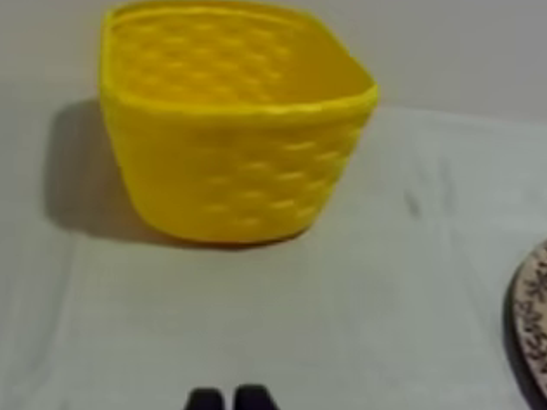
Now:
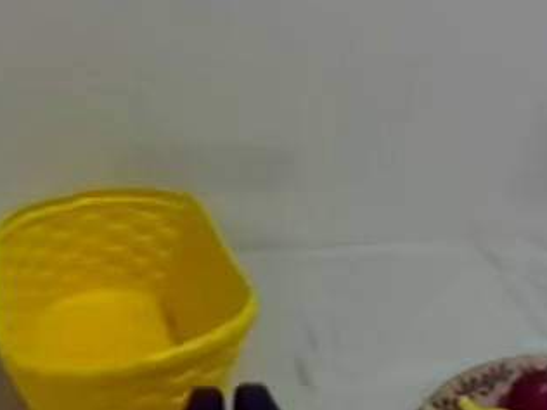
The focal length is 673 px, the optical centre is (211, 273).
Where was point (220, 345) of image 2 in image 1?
[341, 117]
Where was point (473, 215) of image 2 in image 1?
out of view
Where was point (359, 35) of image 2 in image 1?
out of view
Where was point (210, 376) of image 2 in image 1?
[323, 157]
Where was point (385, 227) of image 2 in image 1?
[496, 100]
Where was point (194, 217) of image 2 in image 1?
[313, 33]
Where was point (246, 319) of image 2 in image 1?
[371, 99]
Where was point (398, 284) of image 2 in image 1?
[508, 150]
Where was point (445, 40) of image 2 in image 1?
out of view
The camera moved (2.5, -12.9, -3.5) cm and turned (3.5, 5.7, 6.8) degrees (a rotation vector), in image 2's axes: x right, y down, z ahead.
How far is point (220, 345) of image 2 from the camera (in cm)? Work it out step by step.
Match in image 1: (341, 117)
Lens distortion: too large to triangulate
Estimated depth ≈ 45.9 cm
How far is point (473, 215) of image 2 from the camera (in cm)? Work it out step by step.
Match in image 1: out of view, so can't triangulate
Estimated depth ≈ 76.2 cm
